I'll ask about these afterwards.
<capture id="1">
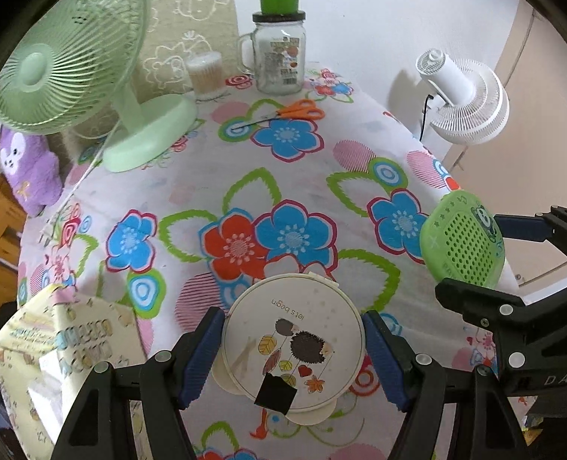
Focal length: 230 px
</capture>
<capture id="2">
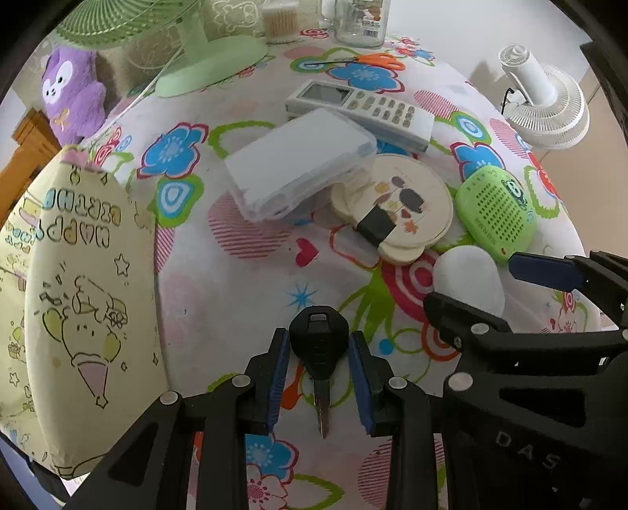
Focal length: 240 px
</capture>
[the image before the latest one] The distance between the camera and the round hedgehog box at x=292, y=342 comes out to 10 cm.
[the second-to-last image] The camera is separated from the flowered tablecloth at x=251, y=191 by 23 cm.
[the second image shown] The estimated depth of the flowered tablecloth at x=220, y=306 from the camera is 13 cm.
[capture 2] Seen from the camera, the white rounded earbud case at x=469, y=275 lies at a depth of 11 cm.
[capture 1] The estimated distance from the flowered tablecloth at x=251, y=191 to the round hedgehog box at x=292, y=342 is 16 cm.
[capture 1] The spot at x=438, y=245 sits 11 cm from the camera.
